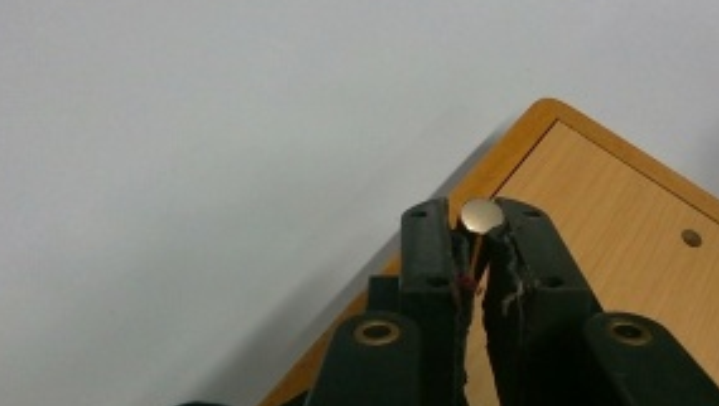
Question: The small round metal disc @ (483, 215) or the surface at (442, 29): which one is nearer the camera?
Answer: The small round metal disc @ (483, 215)

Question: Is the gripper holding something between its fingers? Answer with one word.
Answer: Yes

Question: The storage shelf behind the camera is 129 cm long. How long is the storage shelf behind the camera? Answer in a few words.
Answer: 129 cm

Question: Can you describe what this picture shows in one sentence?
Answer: A dark two-fingered gripper holds a small round-topped metallic object above a wooden board with rounded corners, which is set against a plain pale surface.

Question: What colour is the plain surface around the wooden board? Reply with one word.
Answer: Grey

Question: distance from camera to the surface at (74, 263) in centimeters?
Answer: 14.2cm

